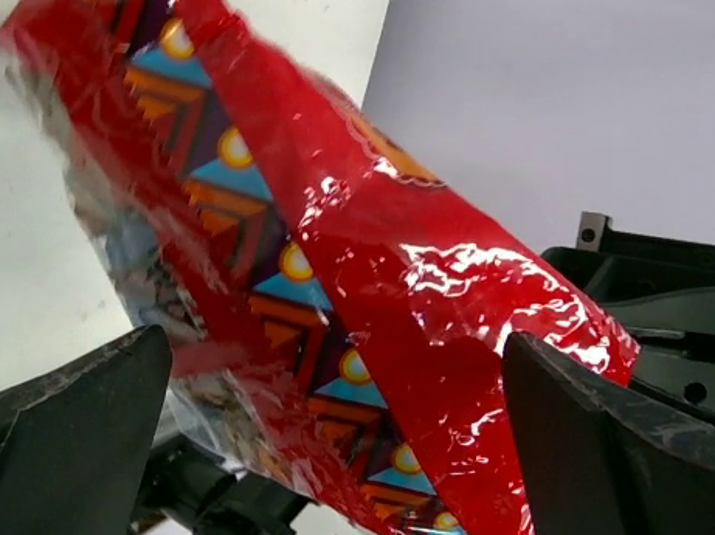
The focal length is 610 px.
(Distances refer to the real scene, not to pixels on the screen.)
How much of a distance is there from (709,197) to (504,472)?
1.805 feet

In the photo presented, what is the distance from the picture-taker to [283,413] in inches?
6.27

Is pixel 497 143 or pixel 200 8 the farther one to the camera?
pixel 497 143

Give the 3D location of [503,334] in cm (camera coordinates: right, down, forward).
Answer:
(3.7, 1.7, 15.5)

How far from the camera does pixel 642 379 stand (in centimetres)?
21.5

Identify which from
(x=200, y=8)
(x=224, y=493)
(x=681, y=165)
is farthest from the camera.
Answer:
(x=681, y=165)

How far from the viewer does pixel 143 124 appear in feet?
0.478

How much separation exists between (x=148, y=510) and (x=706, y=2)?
2.338ft

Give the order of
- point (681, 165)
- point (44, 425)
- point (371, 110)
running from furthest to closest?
point (371, 110) → point (681, 165) → point (44, 425)

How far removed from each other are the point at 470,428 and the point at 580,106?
56.8 centimetres

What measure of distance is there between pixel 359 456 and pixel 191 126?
3.52 inches

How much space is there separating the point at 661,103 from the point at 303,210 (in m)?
0.580

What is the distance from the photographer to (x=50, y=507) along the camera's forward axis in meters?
0.093

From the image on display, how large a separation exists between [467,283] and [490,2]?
0.604 metres

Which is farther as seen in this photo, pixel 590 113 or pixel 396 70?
pixel 396 70

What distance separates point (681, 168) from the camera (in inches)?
23.80

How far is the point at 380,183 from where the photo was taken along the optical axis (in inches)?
5.75

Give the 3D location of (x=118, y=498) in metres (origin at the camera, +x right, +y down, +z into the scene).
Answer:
(-0.047, 0.046, 0.119)

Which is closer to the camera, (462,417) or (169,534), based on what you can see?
(462,417)

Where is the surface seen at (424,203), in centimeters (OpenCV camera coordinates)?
(1.6, -1.5, 14.7)

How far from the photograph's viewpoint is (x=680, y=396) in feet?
0.698

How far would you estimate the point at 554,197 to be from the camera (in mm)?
658

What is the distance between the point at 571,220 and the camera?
65.4cm
